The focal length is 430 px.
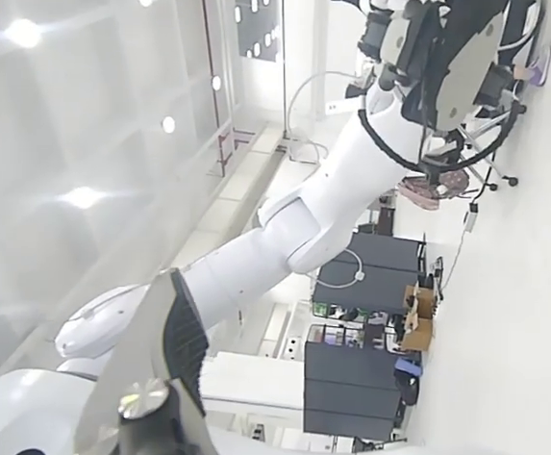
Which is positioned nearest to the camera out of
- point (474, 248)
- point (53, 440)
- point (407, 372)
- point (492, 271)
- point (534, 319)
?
point (53, 440)

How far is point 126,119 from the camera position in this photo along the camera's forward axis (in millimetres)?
6465

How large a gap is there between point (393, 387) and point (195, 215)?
4484 millimetres

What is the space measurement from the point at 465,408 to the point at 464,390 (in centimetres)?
15.2

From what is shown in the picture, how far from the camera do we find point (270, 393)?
5811 millimetres

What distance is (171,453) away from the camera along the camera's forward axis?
0.08 metres

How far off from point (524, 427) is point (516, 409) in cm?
13.2

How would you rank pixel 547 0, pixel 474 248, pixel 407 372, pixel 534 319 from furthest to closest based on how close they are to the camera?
pixel 407 372
pixel 474 248
pixel 547 0
pixel 534 319

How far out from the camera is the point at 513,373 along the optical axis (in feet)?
6.92

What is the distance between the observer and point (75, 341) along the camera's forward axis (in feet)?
1.90

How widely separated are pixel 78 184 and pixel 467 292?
480.4 cm

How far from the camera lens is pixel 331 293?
480.6 cm

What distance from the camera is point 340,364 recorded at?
15.734ft

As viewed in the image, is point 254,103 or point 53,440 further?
point 254,103

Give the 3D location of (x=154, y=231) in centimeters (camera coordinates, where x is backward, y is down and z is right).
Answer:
(-702.8, 7.5, -163.4)

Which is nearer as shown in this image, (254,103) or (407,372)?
(407,372)

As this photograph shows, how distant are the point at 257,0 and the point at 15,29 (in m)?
3.89

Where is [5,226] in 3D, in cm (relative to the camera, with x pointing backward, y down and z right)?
(-536.0, 0.9, -261.6)

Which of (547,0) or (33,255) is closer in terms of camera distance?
(547,0)

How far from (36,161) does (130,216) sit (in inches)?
57.78

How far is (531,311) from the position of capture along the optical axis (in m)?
2.02

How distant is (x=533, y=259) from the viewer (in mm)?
2086

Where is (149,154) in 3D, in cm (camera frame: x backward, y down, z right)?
(-696.8, -104.3, -167.2)
